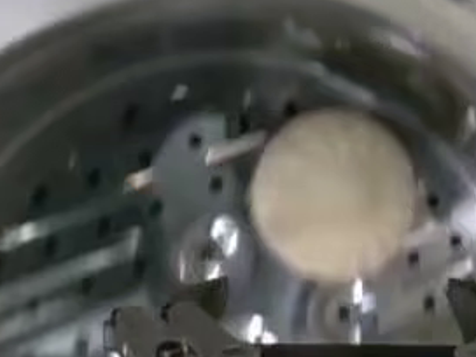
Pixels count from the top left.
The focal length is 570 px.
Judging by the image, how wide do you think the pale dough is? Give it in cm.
7.4 centimetres
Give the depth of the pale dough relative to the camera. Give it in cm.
23.8 centimetres
